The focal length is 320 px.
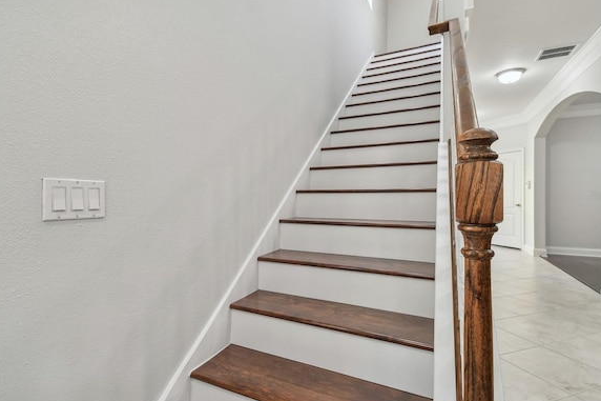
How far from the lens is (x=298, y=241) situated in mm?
1936

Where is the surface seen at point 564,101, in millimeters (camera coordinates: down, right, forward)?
(-1422, 3791, 4672)

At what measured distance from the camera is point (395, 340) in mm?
1186

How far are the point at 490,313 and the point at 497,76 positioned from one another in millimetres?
5478

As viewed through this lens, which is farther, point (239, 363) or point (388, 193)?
point (388, 193)

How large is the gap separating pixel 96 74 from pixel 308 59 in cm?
179

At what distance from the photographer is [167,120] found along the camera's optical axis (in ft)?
3.80

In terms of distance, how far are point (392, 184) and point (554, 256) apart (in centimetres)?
589

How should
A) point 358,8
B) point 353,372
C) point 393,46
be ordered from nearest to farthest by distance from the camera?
1. point 353,372
2. point 358,8
3. point 393,46

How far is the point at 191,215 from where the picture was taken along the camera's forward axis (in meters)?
1.28

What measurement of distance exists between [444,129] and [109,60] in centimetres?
180

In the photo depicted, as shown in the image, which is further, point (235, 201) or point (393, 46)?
point (393, 46)

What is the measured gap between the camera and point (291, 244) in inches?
76.8

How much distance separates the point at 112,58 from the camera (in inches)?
37.3

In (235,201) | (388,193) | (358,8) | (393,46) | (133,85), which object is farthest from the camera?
(393,46)

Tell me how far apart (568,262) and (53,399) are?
23.0ft

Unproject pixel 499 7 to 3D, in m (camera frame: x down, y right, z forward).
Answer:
(-1.97, 2.03, 3.29)

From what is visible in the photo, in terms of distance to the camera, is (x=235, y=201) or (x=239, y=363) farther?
(x=235, y=201)

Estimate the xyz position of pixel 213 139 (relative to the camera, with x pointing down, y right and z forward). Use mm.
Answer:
(-269, -383, 1395)

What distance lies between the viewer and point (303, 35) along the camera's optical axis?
232cm

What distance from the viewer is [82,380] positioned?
895 mm

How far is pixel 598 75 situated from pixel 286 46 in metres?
3.83

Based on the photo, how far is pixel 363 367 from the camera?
123 centimetres
